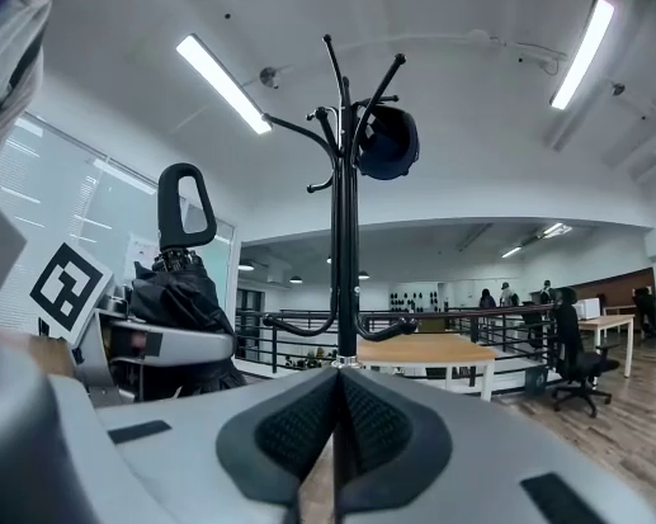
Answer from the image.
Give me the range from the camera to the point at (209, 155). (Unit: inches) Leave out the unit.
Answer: 95.7
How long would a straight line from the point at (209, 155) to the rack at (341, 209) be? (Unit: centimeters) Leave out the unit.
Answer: 312.2
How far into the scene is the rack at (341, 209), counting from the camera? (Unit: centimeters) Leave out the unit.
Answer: 35.4
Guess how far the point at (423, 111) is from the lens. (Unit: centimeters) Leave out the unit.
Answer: 181.4
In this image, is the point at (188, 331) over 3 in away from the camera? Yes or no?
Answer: yes
